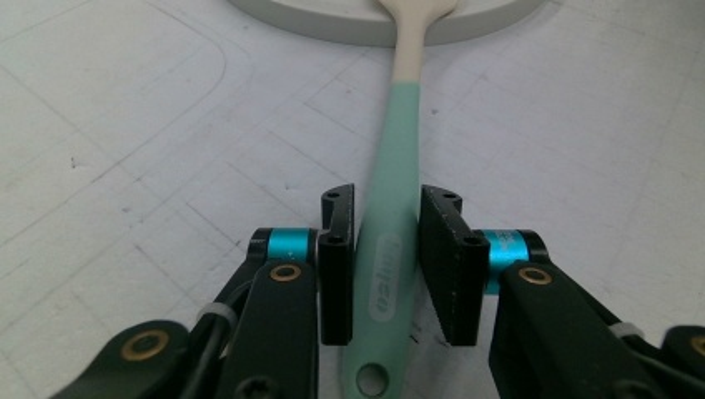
Of the two, point 421,82 and the spatula located at 396,150, the farther is point 421,82.
Depth comparison of point 660,80 and point 183,150: the farther is point 660,80.
From where the picture was taken, point 403,206 is about ten centimetres away.
Along the camera's viewing axis, point 135,210 is twelve centimetres out.
The distance from the camera to point 672,321 comes out to ten centimetres.
The camera depth at point 662,231 is twelve centimetres.
Point 403,206 lies at a distance from the spatula located at 396,150 of about two centimetres.
